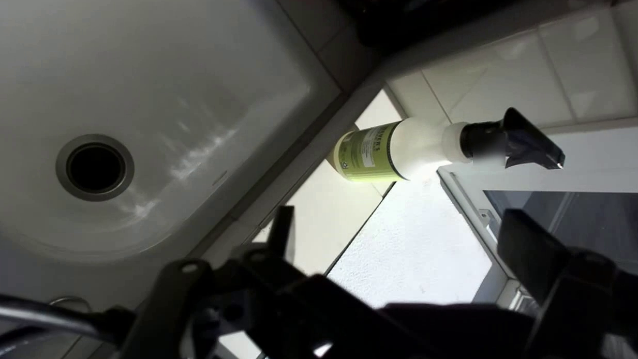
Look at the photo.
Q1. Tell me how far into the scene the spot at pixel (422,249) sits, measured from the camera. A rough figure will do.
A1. 0.59 m

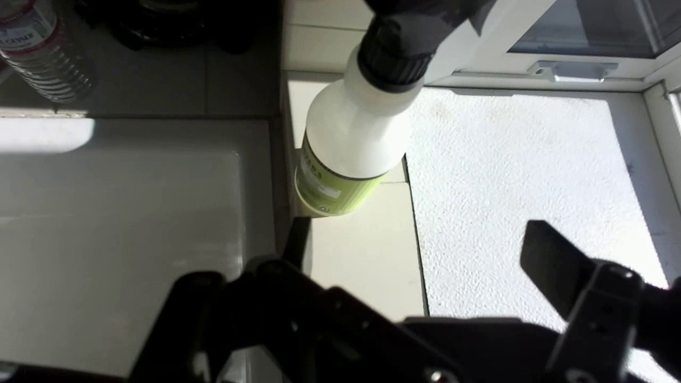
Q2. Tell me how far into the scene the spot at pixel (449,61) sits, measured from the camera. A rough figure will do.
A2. 0.39 m

